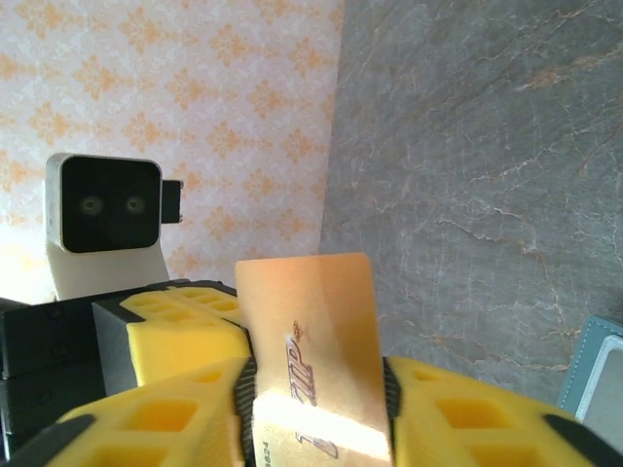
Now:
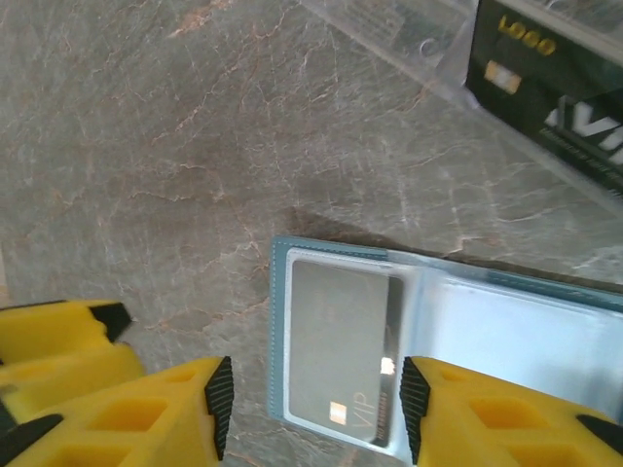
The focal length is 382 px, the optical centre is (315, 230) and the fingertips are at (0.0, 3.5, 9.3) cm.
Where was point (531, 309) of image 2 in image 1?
out of view
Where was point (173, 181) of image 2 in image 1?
[483, 221]
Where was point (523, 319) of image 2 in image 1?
out of view
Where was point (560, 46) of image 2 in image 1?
out of view
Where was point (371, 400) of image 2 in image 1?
out of view
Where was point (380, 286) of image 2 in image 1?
out of view
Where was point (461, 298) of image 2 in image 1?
out of view
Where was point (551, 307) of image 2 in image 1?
out of view
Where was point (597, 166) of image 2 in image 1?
out of view
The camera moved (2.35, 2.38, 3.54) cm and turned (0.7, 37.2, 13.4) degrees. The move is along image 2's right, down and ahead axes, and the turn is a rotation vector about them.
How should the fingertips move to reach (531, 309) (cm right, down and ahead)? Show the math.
In image 1: out of view, so can't triangulate
Depth: about 13.7 cm
Right of the camera: about 7.9 cm
Down from the camera: about 2.9 cm
Offset = (right, down, depth) - fingertips = (7.9, 2.9, 13.7) - (0.0, 3.5, 9.3) = (7.9, -0.6, 4.4) cm
If I closed now, would that point be between the fingertips? no
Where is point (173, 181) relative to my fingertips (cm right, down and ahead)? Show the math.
In image 1: (483, 221)
Lens distortion: small
With the camera's turn undone = (483, 221) rotated by (-0.7, -37.2, -13.4) degrees = (220, 218)
Disparity in x = 220 - 173 = 47 px
Pixels from centre = 220 - 315 = -95 px
Depth = (focal length * move right - pixels from centre * move ahead) / disparity = (382 * 2.35 - (-95) * 3.54) / 47 = (897.7 - (-336.3)) / 47 = 1234 / 47 = 26.3 cm
Right of the camera = (x - centre x) * depth / focal length = (173 - 315) * 26.3 / 382 = -9.8 cm
Down from the camera = (y - centre y) * depth / focal length = (181 - 230) * 26.3 / 382 = -3.4 cm
Offset = (right, down, depth) - fingertips = (-9.8, -3.4, 26.3) - (0.0, 3.5, 9.3) = (-9.8, -6.9, 17.0) cm
If I closed now, would that point be between the fingertips? no
